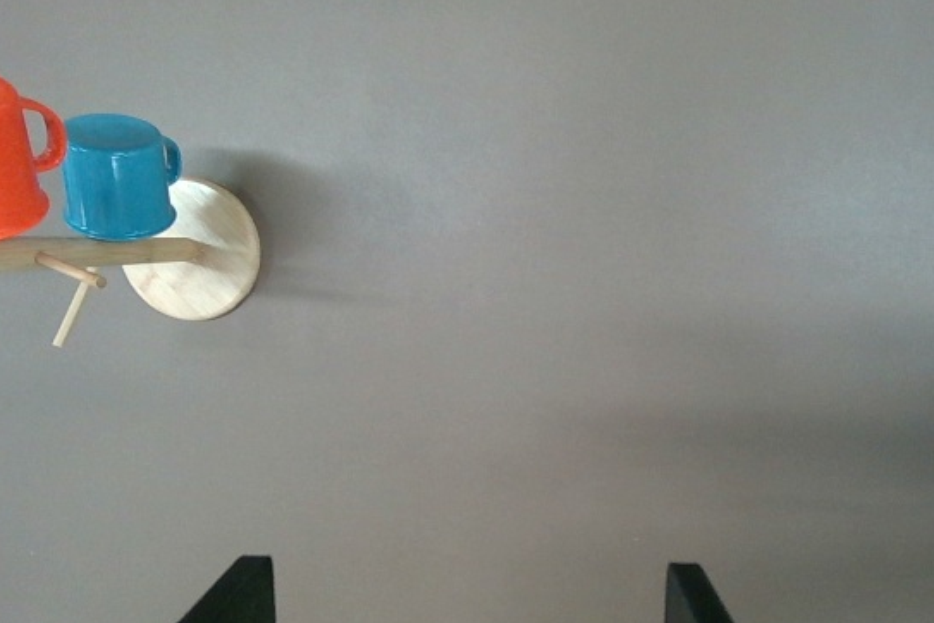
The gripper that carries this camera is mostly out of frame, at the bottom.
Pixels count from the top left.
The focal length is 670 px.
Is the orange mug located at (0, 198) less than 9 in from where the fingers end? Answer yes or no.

No

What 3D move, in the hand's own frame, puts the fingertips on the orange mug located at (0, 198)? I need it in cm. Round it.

left by 26, up by 12, forward by 19

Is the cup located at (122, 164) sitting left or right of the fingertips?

left

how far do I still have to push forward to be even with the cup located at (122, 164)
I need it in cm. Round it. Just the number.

31

